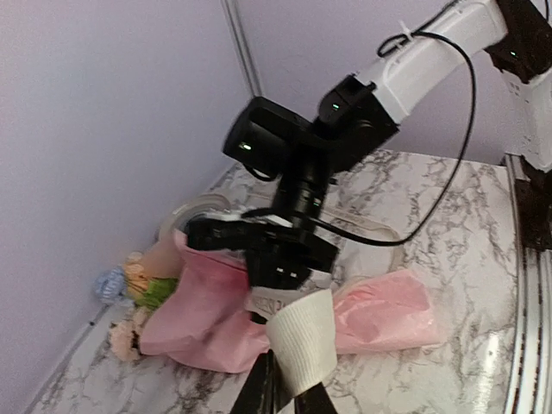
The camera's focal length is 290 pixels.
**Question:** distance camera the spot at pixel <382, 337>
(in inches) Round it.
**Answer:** Roughly 12 in.

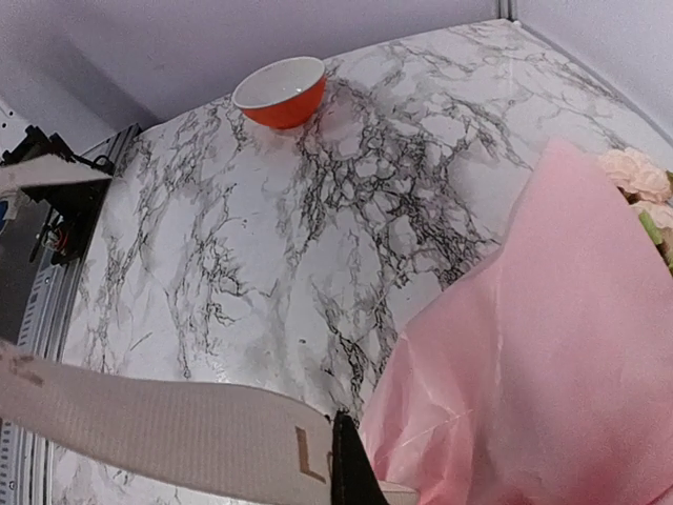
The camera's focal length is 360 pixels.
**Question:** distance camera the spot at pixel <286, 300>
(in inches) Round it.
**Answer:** Roughly 11 in.

